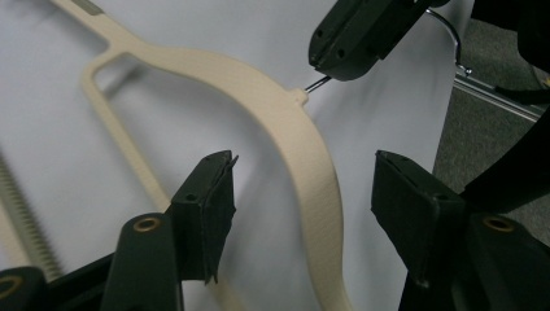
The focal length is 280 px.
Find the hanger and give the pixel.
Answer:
(286, 117)

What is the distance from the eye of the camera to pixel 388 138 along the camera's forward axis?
14.8 cm

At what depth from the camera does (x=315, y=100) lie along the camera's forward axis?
15.3cm

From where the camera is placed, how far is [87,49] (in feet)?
0.493

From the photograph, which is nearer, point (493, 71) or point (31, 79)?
point (31, 79)

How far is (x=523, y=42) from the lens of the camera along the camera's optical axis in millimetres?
203

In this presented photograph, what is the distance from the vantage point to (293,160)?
0.296ft

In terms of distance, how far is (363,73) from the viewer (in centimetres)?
11.7

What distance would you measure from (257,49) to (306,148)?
96mm

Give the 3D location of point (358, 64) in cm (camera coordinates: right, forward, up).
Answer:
(3.3, 11.1, 3.6)

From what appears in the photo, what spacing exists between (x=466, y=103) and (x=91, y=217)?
3.419ft

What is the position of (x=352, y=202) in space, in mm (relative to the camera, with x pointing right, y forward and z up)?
(36, 131, -22)

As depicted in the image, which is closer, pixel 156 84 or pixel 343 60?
pixel 343 60

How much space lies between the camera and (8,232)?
0.360 ft

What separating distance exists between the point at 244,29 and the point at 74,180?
0.396ft

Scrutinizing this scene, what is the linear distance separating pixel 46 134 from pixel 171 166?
0.197ft

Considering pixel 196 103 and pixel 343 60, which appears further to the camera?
pixel 196 103

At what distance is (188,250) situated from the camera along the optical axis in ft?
0.226
